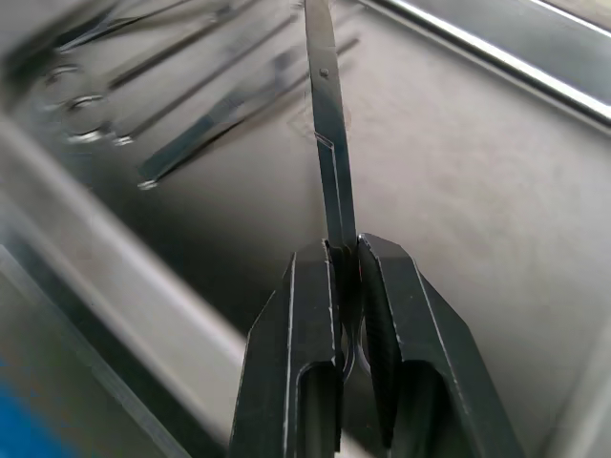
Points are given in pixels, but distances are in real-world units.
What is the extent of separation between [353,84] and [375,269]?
0.123m

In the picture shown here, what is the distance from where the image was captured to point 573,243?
0.466ft

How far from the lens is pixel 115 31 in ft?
0.599

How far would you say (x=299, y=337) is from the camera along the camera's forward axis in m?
0.062

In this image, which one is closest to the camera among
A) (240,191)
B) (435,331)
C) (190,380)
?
(435,331)

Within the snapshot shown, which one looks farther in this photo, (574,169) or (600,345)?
(574,169)

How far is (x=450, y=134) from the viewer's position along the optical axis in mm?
164

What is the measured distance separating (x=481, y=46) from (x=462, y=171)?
0.077 meters

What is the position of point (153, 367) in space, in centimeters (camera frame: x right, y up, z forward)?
(-4.7, -4.4, 11.4)

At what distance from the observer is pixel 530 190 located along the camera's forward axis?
0.500ft

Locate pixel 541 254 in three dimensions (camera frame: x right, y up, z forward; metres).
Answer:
(0.089, -0.011, 0.139)

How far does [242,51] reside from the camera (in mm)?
181

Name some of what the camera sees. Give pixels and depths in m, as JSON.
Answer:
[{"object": "tray floor", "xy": [459, 172], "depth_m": 0.155}, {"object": "slim steel instrument", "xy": [328, 143], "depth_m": 0.107}]

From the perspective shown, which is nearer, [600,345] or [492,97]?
[600,345]

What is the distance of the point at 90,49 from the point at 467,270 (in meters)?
0.193

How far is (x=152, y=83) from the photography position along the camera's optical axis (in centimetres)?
16.9

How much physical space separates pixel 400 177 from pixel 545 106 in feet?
0.276

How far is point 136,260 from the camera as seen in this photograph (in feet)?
0.419
